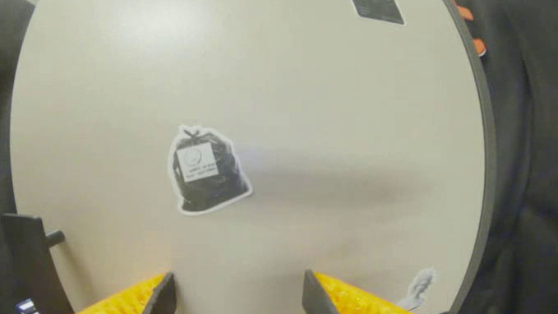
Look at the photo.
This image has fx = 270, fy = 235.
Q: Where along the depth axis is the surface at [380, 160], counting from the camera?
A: Approximately 14.7 cm.
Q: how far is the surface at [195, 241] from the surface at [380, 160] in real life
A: Approximately 11.5 cm.
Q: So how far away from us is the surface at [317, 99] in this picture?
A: Approximately 14.4 cm.
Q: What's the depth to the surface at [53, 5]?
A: Approximately 12.6 cm.
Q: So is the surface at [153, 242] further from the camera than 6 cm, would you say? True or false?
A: True.
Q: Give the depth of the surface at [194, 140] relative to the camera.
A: Approximately 13.5 cm.
